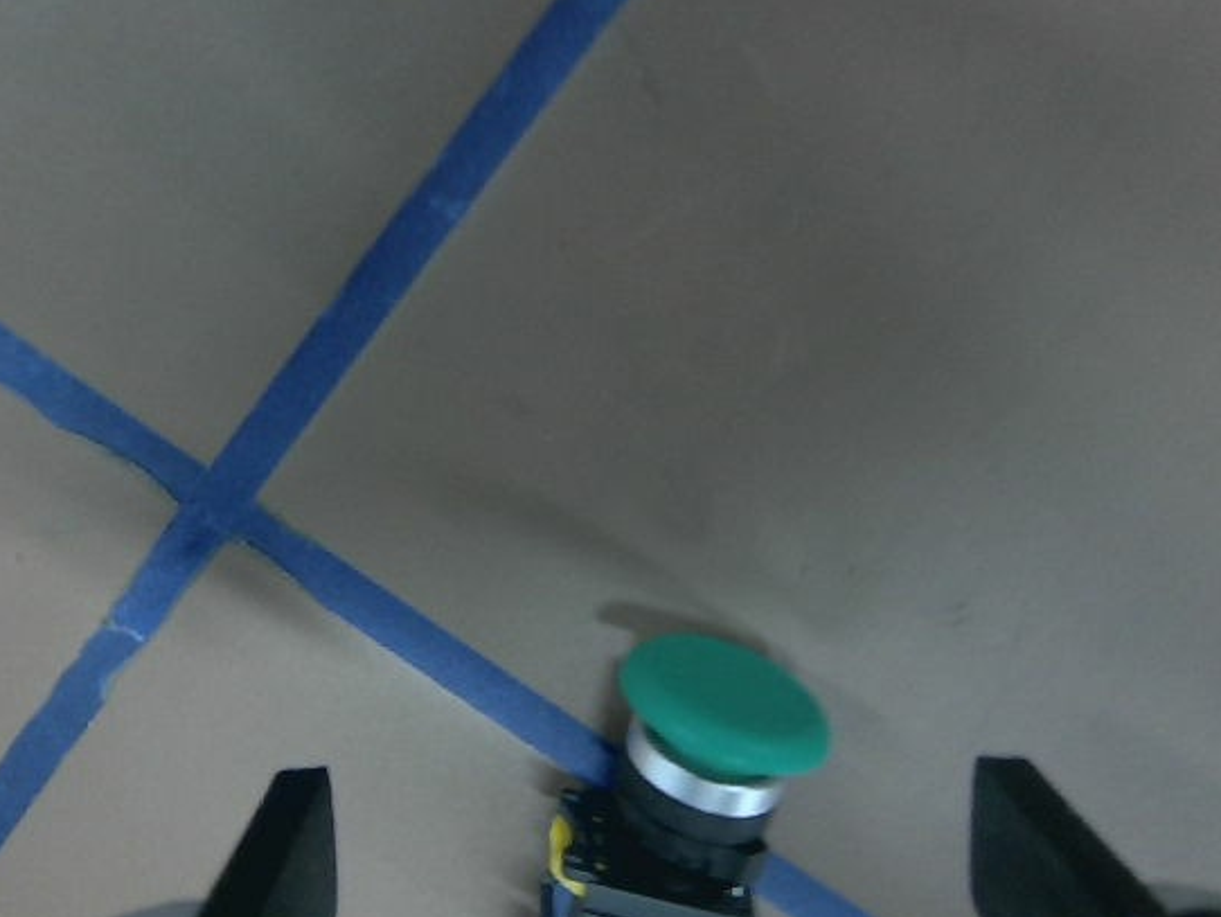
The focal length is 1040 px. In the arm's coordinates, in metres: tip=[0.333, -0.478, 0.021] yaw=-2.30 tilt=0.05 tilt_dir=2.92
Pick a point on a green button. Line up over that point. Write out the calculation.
Green button: at (728, 713)
Spot straight below the gripper: (626, 696)
Error right in the picture ~ 0.018 m
Error up in the picture ~ -0.002 m
Picture right, in the arm's axes = (cos(yaw), sin(yaw)) = (cos(-2.30), sin(-2.30)) = (-0.666, -0.746)
Picture up, in the arm's axes = (-sin(yaw), cos(yaw)) = (0.746, -0.666)
Move = error right * picture right + error up * picture up = 0.018 * (-0.666, -0.746) + (-0.002) * (0.746, -0.666) = (-0.013, -0.012) m
Goal = tip + move = (0.333, -0.478) + (-0.013, -0.012) = (0.320, -0.490) m
Distance to move = sqrt((-0.013)**2 + (-0.012)**2) = 0.018 m
Lined up to begin with (within 0.02 m)? 0.018 < 0.02, so yes
